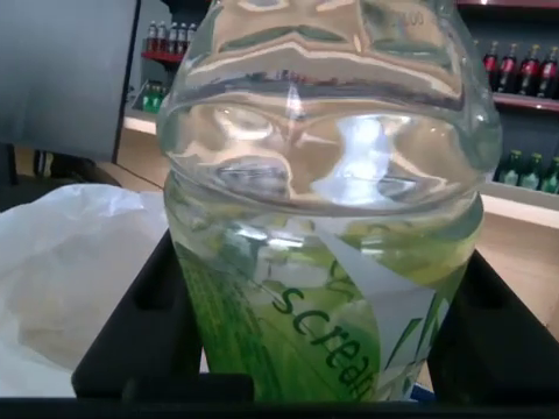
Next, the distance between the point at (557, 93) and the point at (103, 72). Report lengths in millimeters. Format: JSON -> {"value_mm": 1784}
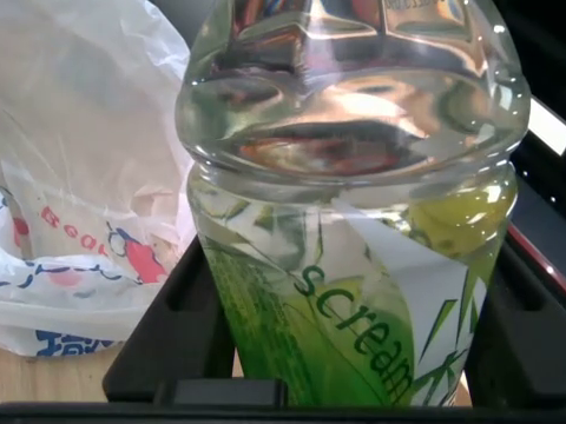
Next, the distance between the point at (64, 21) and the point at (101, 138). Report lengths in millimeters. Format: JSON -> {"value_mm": 97}
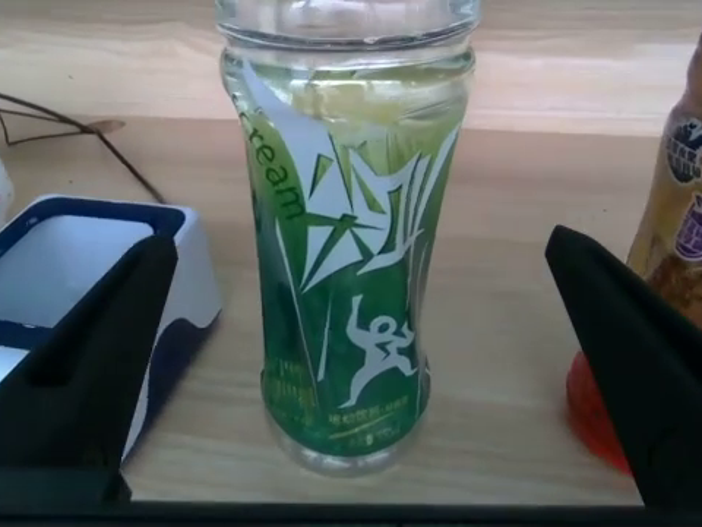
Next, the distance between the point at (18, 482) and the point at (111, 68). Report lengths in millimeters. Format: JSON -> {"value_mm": 509}
